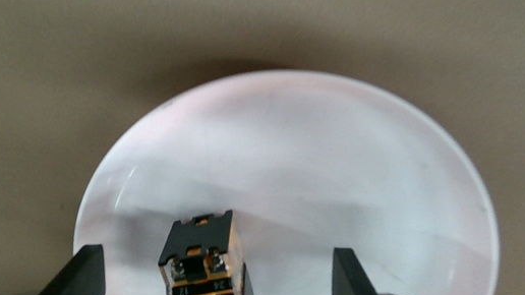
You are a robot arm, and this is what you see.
Could you tell me the side and height adjustment to line the gripper up with the pale pink plate seen at (327,164)?
A. left by 4.6 centimetres, down by 3.6 centimetres
B. right by 4.6 centimetres, up by 3.6 centimetres
C. left by 4.6 centimetres, up by 3.6 centimetres
D. right by 4.6 centimetres, down by 3.6 centimetres
Answer: B
Sideways and up-down adjustment to point the claw at the orange switch seen at (211,287) (cm)?
Answer: left by 0.4 centimetres, down by 0.8 centimetres
Distance the end effector must still advance to draw level with the pale pink plate seen at (327,164) (cm)?
Answer: 1.6 centimetres
